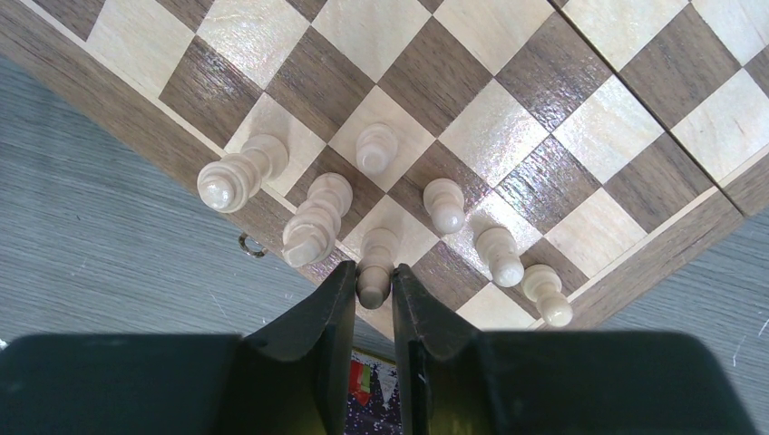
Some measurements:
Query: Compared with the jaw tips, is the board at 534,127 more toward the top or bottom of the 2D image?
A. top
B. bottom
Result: A.
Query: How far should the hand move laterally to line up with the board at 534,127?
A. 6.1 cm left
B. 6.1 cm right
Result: B.
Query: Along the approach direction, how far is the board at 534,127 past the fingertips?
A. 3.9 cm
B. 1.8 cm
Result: A.
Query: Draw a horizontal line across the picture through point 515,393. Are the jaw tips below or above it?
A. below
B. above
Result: B.
